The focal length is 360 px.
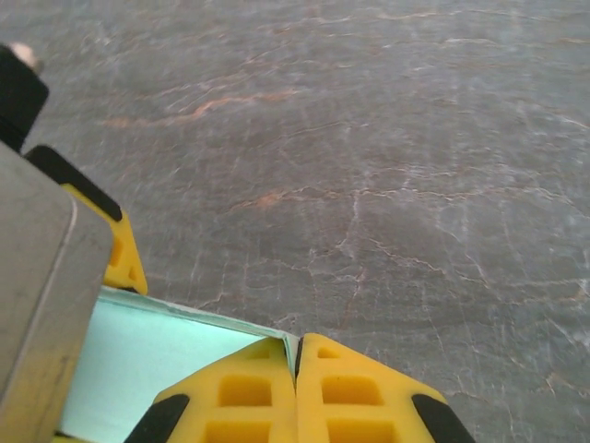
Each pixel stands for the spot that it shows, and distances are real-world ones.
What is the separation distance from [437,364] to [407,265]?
0.057 m

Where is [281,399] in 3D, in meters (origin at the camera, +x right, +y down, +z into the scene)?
(-0.003, 0.031, 0.062)

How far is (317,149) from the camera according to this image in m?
0.271

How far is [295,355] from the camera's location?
79 mm

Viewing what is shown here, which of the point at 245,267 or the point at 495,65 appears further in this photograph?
the point at 495,65

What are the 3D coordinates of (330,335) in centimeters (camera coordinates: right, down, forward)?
(1.8, 6.8, 20.8)

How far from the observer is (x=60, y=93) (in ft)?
1.137

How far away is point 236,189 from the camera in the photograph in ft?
0.868

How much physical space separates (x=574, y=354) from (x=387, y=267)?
0.105 m

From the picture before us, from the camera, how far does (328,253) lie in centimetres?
23.2

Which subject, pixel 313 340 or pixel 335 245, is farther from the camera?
pixel 335 245

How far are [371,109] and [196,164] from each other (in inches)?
5.63

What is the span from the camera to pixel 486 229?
224 mm

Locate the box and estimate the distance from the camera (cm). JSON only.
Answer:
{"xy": [138, 369], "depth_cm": 11.1}

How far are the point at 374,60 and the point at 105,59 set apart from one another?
0.876 ft

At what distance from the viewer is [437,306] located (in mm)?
207

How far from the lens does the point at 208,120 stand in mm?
301

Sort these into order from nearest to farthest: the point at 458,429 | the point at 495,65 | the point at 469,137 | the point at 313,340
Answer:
the point at 458,429 → the point at 313,340 → the point at 469,137 → the point at 495,65
